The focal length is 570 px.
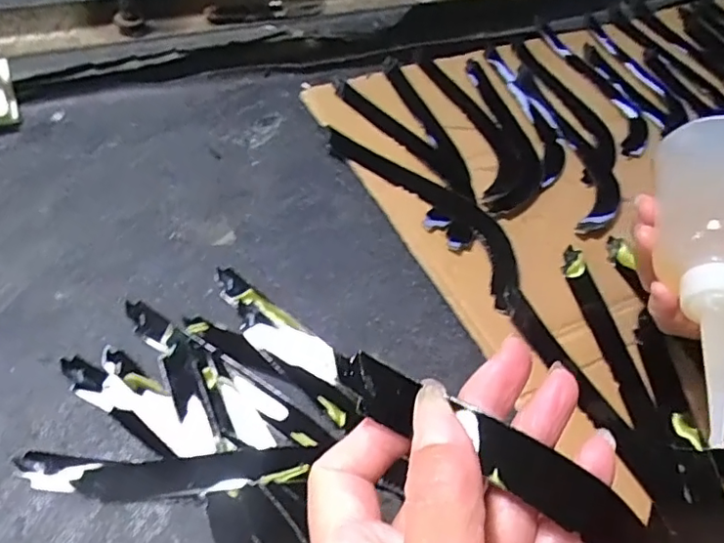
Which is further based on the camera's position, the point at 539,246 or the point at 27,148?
the point at 27,148

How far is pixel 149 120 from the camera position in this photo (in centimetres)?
48.3

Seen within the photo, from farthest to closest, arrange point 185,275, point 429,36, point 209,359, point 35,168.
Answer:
1. point 429,36
2. point 35,168
3. point 185,275
4. point 209,359

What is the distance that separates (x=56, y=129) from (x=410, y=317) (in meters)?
0.326

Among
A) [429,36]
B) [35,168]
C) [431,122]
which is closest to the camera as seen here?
[35,168]

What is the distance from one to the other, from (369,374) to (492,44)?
0.487 metres

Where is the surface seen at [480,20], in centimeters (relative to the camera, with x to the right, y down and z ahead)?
(12.2, -25.9, 58.7)

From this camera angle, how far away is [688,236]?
0.277 meters

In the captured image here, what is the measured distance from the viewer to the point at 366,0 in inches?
22.03

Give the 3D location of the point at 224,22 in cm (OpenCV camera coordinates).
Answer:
(-12.2, -22.0, 50.5)

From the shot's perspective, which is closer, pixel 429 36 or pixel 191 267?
pixel 191 267

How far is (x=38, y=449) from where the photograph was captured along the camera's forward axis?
29.8cm

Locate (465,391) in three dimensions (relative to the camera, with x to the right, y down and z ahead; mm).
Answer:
(33, 38, 181)

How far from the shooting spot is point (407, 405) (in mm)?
178

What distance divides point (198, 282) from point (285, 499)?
0.154m

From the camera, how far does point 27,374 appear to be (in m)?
0.322

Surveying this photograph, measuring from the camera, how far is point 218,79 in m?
0.519

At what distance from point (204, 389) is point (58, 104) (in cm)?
31.1

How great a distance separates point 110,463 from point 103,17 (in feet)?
1.192

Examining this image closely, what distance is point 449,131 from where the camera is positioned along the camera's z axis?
1.573 ft

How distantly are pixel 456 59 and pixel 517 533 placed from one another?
48.4 centimetres

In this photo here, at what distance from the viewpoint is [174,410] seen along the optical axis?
0.311 m

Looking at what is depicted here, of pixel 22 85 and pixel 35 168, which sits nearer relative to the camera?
pixel 35 168
